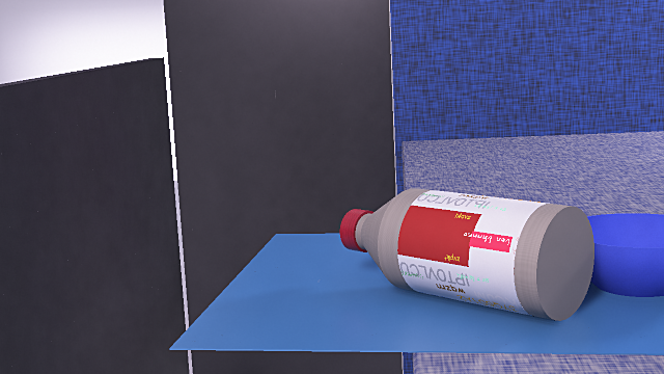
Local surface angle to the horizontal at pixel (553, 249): 90°
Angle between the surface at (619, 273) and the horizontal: 59°
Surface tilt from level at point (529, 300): 61°
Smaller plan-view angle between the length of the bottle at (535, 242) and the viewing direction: 46°
